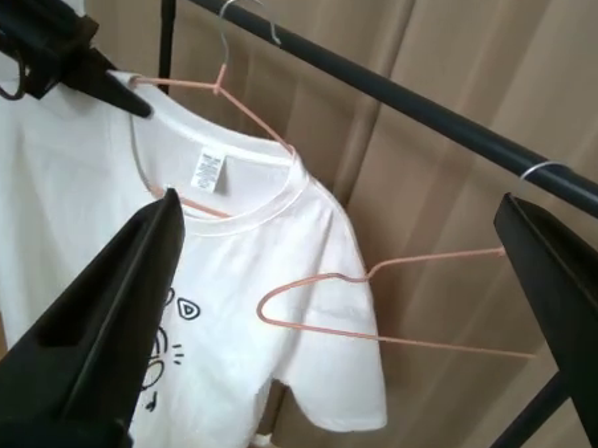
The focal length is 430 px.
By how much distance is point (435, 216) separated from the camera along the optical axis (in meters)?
0.703

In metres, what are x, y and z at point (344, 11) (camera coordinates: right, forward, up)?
(0.078, 0.731, 0.363)

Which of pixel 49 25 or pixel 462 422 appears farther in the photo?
pixel 462 422

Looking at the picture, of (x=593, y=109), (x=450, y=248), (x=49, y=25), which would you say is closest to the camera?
(x=49, y=25)

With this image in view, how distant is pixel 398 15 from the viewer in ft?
2.147

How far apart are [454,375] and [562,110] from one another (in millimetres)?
499

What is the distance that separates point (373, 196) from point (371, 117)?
14.1 centimetres

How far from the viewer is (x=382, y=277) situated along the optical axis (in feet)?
2.726

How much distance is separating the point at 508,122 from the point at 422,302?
349 millimetres

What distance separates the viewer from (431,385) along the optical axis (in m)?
0.836

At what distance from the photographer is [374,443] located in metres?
1.011

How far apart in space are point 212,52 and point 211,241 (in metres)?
0.671

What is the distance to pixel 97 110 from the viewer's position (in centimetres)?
47.7

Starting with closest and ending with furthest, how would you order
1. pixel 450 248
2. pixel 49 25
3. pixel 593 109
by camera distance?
pixel 49 25 < pixel 593 109 < pixel 450 248

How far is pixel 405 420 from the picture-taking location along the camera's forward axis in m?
0.928

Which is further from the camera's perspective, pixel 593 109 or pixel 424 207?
pixel 424 207

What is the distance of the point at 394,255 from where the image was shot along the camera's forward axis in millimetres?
794

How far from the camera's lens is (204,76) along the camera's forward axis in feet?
3.527

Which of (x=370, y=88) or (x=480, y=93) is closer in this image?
(x=370, y=88)

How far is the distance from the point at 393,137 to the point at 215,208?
0.346 m

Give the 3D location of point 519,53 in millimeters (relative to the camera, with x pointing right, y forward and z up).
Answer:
(283, 541, 219)

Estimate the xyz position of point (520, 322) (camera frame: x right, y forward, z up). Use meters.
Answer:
(0.339, 0.639, -0.151)

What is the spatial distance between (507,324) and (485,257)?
11.1 centimetres
